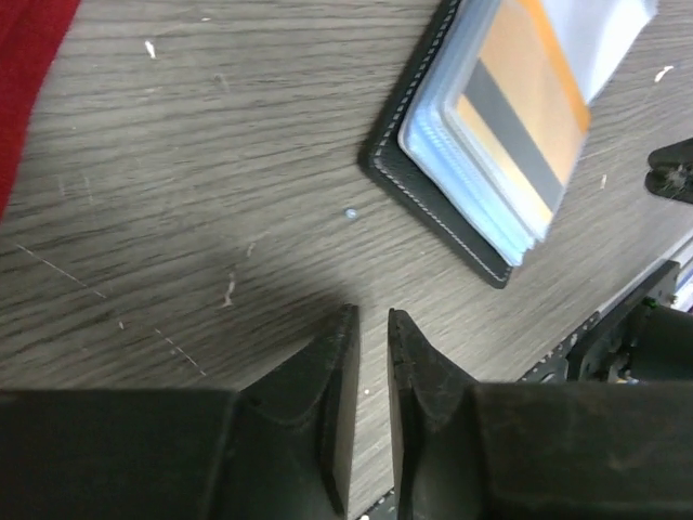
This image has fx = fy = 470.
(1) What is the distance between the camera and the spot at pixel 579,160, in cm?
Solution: 23.5 centimetres
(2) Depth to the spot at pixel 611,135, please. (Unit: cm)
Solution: 25.3 centimetres
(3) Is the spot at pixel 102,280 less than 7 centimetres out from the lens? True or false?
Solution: False
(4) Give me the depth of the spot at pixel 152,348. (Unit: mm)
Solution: 112 millimetres
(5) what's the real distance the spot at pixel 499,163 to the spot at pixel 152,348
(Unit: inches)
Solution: 4.8 inches
